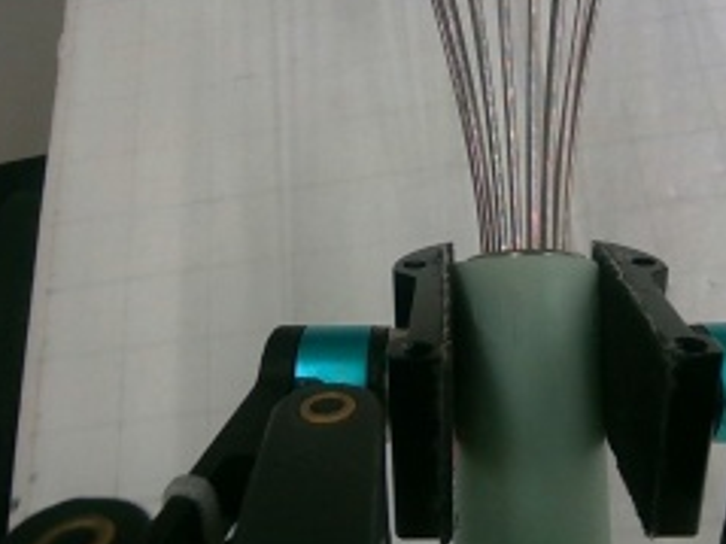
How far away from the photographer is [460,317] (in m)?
0.083

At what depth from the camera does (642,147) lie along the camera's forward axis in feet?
0.562

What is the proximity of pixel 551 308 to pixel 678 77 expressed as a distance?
0.431ft

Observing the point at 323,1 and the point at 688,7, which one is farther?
the point at 323,1

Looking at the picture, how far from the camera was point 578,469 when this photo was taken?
3.06 inches

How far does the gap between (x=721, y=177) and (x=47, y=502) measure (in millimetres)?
191

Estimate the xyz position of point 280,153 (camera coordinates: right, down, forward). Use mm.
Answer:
(-23, -34, 195)

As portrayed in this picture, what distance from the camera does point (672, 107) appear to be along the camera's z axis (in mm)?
173

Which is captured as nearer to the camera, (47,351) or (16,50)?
(47,351)

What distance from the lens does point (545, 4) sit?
95 millimetres

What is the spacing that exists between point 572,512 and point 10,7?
53.16 inches

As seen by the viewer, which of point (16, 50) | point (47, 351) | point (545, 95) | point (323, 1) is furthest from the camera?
point (16, 50)

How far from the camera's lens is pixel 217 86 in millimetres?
208

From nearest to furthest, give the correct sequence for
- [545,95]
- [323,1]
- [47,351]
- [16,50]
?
1. [545,95]
2. [47,351]
3. [323,1]
4. [16,50]

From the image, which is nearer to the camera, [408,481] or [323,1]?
[408,481]

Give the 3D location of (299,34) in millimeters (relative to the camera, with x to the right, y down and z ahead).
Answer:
(-19, -73, 209)

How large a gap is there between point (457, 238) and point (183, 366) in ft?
0.258

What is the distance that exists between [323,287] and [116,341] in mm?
57

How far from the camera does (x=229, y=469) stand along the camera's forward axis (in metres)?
0.065

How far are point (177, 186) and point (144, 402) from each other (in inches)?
2.43

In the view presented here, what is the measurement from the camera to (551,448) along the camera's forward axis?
77 millimetres

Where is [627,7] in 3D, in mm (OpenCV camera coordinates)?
(79, -79, 187)

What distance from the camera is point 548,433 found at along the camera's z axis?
0.253 ft
